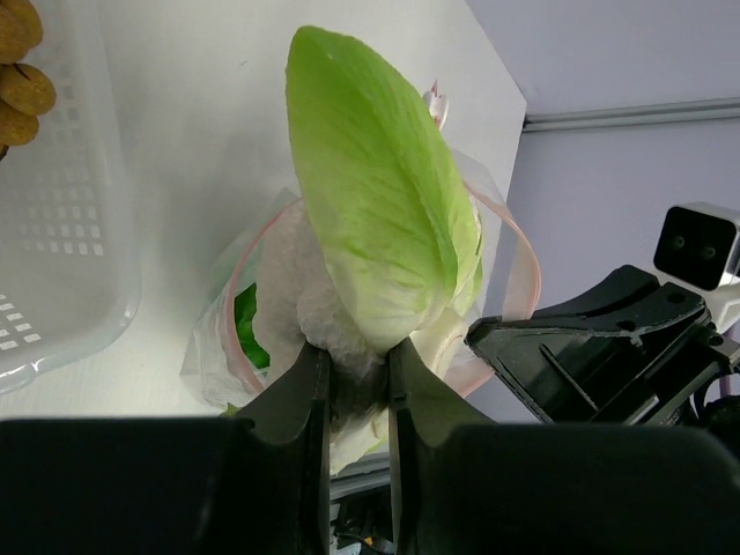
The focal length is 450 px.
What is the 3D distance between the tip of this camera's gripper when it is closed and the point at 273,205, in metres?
0.321

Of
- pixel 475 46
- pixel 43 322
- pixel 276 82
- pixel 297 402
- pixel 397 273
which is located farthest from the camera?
pixel 475 46

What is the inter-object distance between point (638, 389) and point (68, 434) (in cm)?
24.5

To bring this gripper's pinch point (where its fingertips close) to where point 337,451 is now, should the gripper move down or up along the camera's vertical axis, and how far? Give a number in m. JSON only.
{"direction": "down", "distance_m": 0.028}

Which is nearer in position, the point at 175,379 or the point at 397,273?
the point at 397,273

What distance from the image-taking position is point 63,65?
0.224 m

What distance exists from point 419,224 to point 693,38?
796 millimetres

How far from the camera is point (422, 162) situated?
0.099 meters

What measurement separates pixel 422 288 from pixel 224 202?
340mm

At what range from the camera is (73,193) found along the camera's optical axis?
248 millimetres

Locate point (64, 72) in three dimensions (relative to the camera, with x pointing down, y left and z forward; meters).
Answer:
(-0.106, 0.155, 0.225)

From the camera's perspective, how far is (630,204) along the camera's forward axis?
2.780 feet

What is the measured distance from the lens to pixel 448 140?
2.296ft

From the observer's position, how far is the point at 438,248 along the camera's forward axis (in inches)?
4.19

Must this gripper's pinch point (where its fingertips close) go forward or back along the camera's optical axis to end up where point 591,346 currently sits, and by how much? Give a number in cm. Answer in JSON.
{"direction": "forward", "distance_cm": 7.6}

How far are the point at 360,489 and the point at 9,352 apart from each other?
1.663 feet

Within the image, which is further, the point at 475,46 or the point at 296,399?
the point at 475,46

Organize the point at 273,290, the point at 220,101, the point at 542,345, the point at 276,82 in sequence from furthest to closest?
1. the point at 276,82
2. the point at 220,101
3. the point at 542,345
4. the point at 273,290

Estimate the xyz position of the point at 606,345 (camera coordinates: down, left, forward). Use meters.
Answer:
(0.032, -0.120, 0.229)

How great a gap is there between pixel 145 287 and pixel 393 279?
318 mm

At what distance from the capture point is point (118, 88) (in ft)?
1.077

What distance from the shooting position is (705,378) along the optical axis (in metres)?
0.220

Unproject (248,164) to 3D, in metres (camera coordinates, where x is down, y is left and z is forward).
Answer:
(-0.110, 0.116, 0.423)

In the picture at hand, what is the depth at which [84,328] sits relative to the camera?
0.792ft

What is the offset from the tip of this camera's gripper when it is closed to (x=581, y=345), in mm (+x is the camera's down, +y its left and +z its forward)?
(12, -106, 74)

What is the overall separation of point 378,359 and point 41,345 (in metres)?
0.203

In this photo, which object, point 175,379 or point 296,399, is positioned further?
point 175,379
